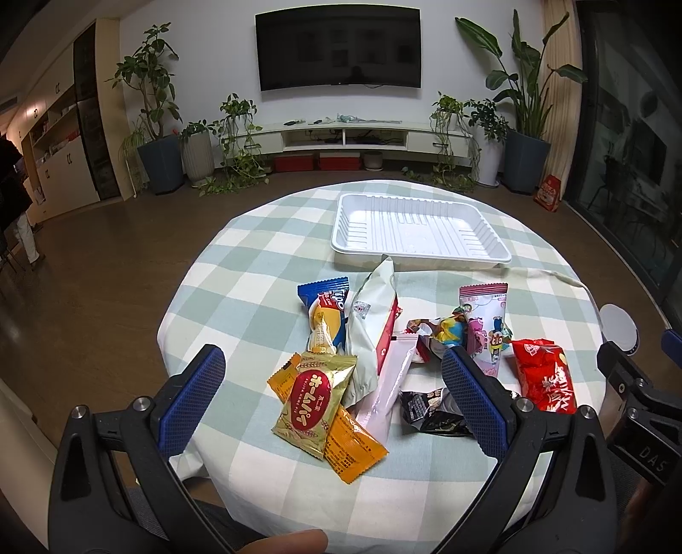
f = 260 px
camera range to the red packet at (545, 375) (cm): 18.3
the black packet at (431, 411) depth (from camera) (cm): 17.9
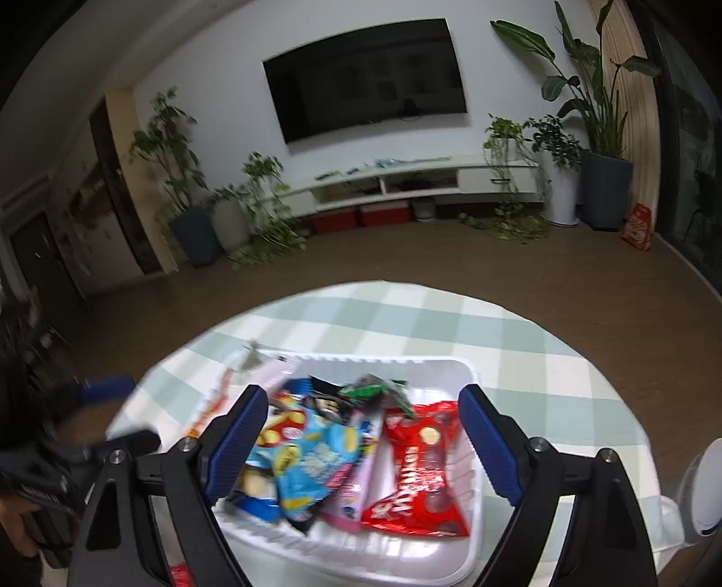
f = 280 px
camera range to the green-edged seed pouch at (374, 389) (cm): 20.4
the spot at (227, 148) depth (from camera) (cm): 176.7
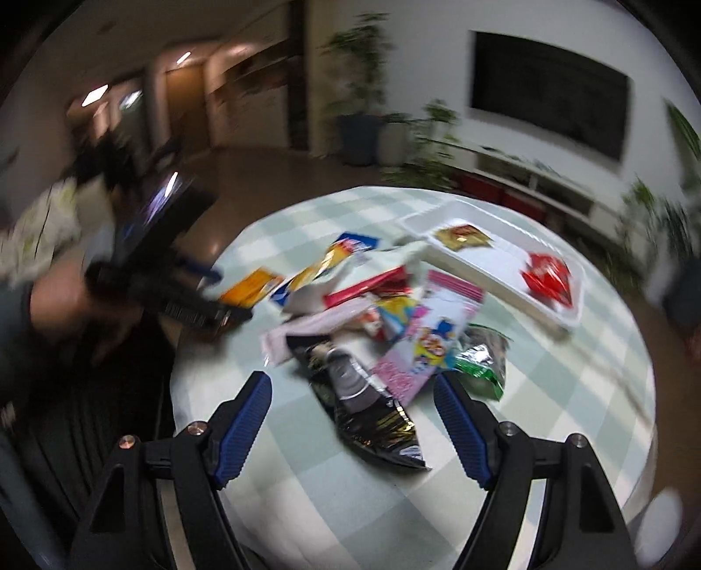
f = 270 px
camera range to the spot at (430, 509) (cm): 13.1
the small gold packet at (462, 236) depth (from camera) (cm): 36.2
